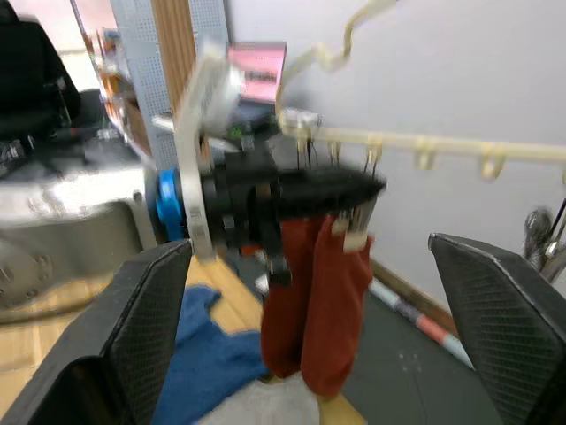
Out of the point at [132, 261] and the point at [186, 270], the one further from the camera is the point at [186, 270].
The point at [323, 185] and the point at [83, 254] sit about 13.1cm from each other.
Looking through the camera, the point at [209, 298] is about 43.9cm away.
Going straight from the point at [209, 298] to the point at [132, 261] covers 37.7cm.
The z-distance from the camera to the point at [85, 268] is 18.1cm.
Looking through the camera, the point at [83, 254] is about 17.8cm away.
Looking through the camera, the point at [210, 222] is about 18.3cm away.
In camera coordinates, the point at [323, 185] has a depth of 19.0cm.
